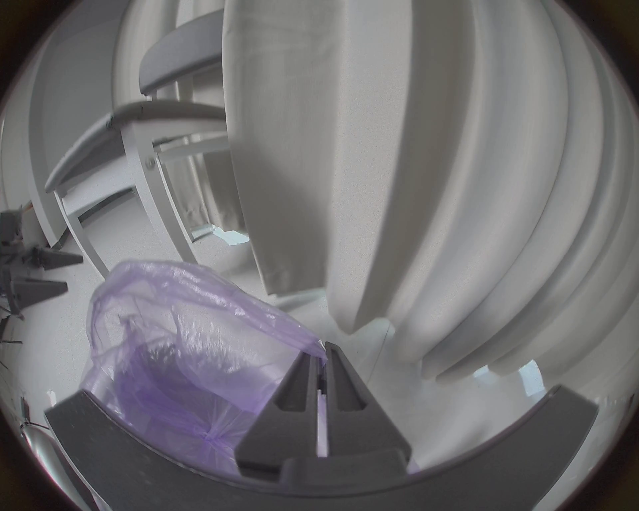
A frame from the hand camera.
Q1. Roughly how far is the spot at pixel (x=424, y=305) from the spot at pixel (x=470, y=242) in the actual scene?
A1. Approx. 116 mm.

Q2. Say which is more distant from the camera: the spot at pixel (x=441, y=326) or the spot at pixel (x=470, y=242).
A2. The spot at pixel (x=441, y=326).

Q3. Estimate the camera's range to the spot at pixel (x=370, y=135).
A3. Approx. 144 mm.

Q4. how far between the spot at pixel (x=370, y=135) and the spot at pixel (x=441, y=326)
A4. Approx. 257 mm.

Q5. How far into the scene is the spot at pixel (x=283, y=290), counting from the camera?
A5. Approx. 434 mm.

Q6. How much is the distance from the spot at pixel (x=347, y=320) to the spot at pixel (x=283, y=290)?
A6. Approx. 189 mm.

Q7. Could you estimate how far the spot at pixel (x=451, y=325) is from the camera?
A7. Approx. 193 mm.

